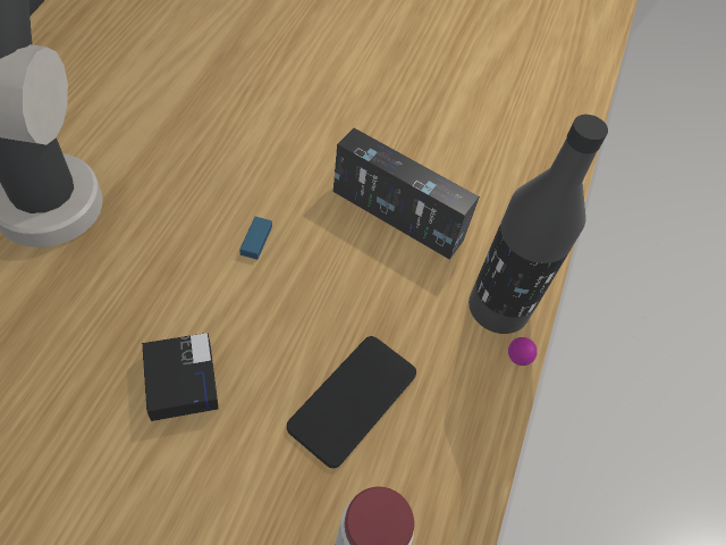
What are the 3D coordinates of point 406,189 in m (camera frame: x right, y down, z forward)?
(0.052, -0.099, 0.814)

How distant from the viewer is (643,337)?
65.07 inches

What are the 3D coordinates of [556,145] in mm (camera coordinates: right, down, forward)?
(280, -183, 992)

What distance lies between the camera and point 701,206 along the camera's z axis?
1.91m

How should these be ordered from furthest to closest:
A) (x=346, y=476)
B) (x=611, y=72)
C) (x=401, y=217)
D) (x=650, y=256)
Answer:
(x=650, y=256)
(x=611, y=72)
(x=401, y=217)
(x=346, y=476)

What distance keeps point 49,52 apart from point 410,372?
1.640ft

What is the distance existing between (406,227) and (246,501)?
38.1 cm

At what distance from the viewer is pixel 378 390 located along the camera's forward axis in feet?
2.46

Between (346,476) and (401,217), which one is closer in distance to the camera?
(346,476)

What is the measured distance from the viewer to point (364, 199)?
877mm

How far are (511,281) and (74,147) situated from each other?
1.956 feet

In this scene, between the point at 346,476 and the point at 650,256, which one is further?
the point at 650,256

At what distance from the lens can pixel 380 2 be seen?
3.734 ft

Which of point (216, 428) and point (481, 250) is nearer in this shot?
point (216, 428)

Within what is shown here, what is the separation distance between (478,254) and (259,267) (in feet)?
0.91

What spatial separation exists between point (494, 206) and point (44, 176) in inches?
21.78

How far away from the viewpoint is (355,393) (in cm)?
74.4

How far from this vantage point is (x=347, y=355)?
0.78 metres

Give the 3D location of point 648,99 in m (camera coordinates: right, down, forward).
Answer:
(0.889, -0.539, 2.134)

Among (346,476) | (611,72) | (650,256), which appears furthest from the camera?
(650,256)

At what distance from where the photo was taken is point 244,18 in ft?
3.56

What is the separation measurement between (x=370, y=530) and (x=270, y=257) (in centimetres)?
38.0

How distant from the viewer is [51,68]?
0.69 metres
